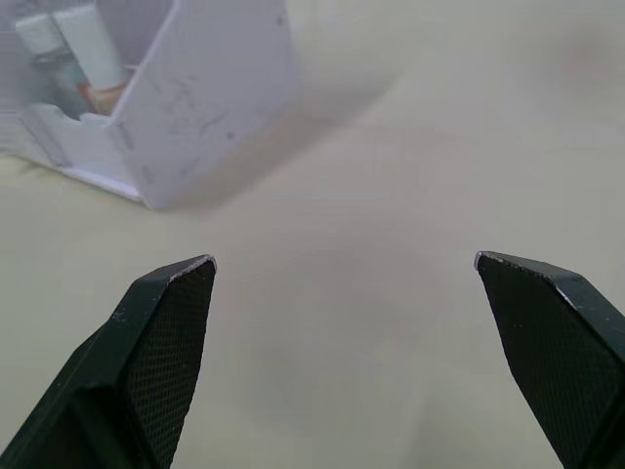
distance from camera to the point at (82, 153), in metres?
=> 0.276 m.
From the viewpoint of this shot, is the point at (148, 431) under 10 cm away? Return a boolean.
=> true
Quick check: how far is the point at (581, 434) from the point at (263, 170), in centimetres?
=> 24.7 cm
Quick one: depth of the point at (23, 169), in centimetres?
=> 33.9 cm from the camera.
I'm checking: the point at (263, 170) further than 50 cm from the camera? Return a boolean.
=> false
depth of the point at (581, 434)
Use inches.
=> 2.5 in, roughly.
